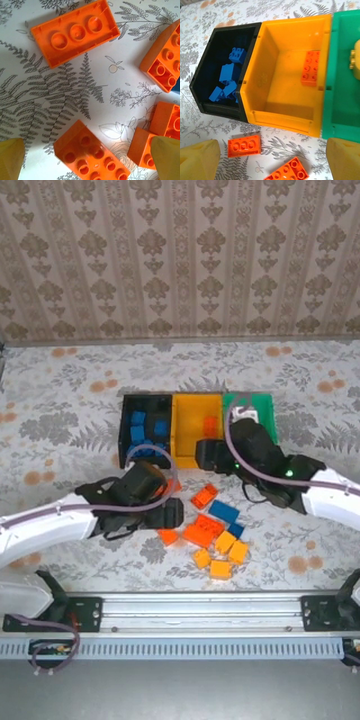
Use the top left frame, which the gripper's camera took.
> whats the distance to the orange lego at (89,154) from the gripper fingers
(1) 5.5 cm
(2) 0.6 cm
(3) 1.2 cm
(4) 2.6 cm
4
